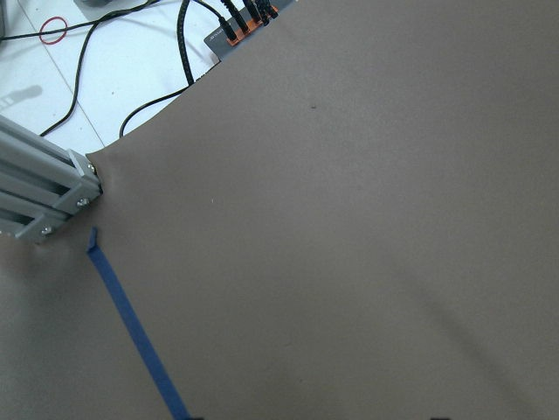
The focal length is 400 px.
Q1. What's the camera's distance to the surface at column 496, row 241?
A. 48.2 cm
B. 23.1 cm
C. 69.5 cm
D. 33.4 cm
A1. B

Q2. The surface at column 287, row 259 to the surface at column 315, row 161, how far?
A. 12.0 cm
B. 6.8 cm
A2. B

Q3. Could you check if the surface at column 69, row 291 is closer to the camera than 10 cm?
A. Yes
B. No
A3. B

